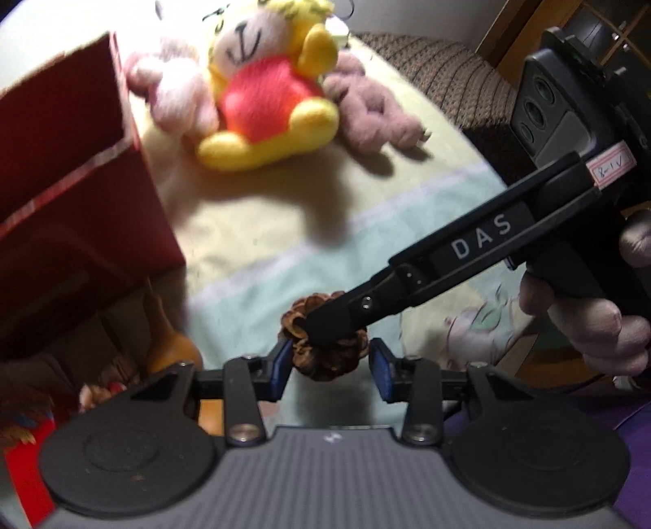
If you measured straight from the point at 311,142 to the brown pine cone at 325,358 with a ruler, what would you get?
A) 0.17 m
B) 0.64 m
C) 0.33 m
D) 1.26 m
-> A
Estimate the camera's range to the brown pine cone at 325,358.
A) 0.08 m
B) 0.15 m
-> B
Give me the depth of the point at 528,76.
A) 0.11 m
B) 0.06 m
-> A
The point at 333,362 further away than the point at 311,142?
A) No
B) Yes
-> A
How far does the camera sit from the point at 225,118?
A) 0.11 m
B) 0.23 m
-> B
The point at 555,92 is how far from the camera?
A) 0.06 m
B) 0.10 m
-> B
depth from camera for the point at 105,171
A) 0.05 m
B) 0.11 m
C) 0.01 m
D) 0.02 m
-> B
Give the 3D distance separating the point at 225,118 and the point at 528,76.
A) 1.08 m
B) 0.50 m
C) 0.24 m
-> C
